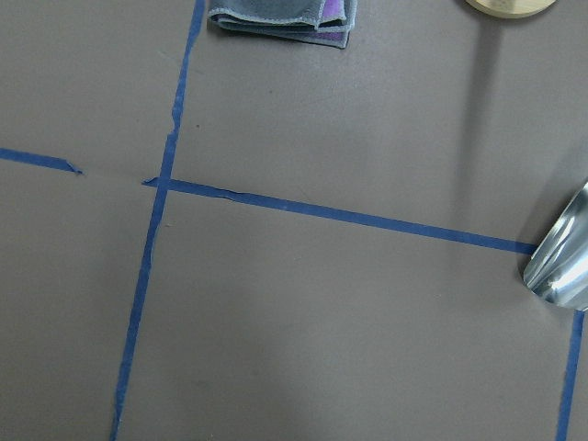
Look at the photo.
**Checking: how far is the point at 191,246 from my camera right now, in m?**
roughly 0.39 metres

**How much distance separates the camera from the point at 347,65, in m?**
roughly 0.40 metres

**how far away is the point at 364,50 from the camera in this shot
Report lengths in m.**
roughly 0.40 metres

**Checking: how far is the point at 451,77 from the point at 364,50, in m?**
roughly 0.09 metres

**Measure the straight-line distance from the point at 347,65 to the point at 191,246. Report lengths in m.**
roughly 0.22 metres

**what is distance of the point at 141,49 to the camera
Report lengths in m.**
roughly 0.39 metres

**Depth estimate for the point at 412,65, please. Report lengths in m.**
roughly 0.40 metres

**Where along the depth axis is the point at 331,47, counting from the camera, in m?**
roughly 0.40 metres

